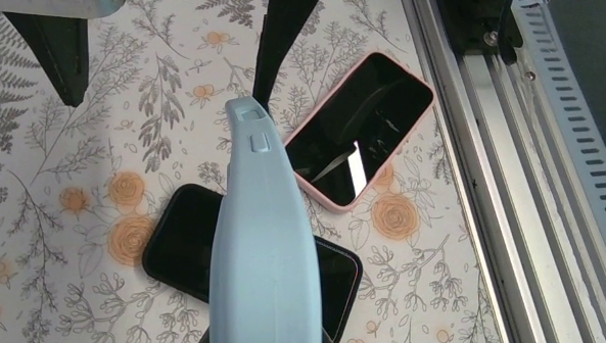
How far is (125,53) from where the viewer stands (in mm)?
369

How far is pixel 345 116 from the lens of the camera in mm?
381

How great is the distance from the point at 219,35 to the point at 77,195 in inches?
7.37

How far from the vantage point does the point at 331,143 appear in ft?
1.210

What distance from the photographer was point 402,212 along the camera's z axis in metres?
0.367

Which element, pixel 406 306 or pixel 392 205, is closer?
pixel 406 306

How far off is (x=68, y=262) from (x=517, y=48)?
0.440 meters

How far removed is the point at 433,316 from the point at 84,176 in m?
0.286

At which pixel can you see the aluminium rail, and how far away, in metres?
[527,196], 0.395 metres

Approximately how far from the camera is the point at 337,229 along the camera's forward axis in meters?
0.350

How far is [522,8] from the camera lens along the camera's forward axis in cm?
48.0

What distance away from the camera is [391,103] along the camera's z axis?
1.294 ft

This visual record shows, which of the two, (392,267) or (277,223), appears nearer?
(277,223)

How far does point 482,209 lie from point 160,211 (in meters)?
0.263

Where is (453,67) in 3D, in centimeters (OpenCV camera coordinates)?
(13.9, -9.7, 43.3)

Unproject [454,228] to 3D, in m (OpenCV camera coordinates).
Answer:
(0.122, 0.046, 0.372)

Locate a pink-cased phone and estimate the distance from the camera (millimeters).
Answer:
[359, 130], 378 millimeters

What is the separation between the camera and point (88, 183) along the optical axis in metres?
0.321

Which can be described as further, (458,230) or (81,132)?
(458,230)
